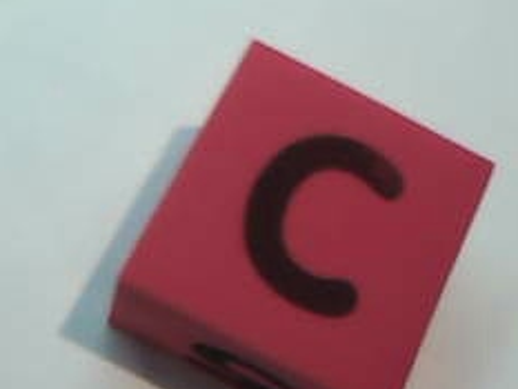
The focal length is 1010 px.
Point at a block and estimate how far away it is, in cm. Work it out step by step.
Position in the image: (290, 263)
Opposite edges: (176, 178), (431, 310)
Size in pixels = √((431 - 176)² + (310 - 178)²) = 287 px
Physical size ≈ 4.9 cm
Distance from the camera = focal length · physical size / size in pixels = 1010 · 4.9 / 287 = 17.2 cm
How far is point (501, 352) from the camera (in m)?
0.221
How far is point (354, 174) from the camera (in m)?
0.178
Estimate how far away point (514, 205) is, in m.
0.235
